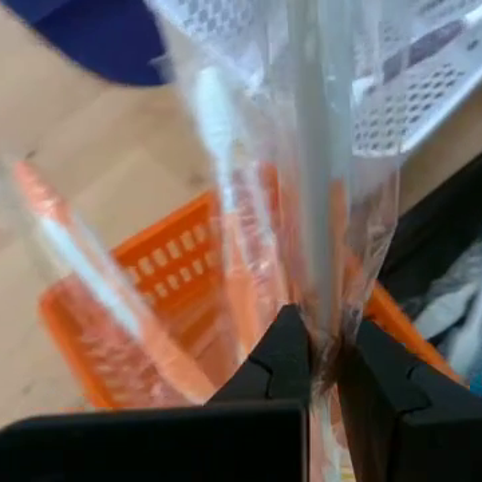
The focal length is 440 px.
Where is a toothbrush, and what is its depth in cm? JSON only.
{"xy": [72, 241], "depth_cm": 15.9}
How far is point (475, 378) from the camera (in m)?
0.20
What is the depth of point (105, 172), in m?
0.25
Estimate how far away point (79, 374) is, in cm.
15.4
